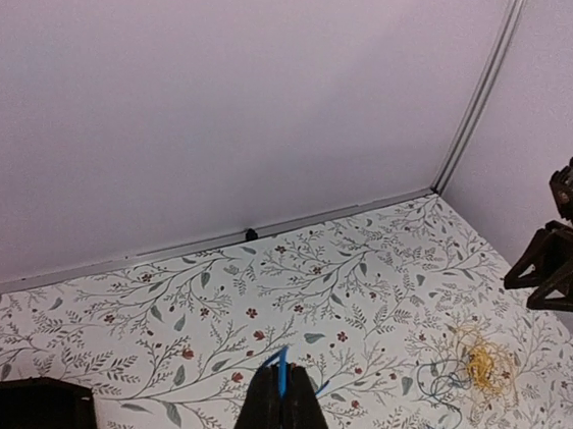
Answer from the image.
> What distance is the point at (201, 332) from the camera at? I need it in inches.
The camera is 18.4 in from the point at (201, 332).
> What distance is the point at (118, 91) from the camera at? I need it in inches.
The camera is 14.6 in from the point at (118, 91).
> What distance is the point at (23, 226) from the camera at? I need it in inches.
The camera is 16.1 in from the point at (23, 226).
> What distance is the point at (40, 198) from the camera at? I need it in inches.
The camera is 15.7 in from the point at (40, 198).
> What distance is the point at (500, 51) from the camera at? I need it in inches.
The camera is 25.6 in from the point at (500, 51).
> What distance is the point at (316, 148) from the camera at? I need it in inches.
The camera is 23.7 in from the point at (316, 148).
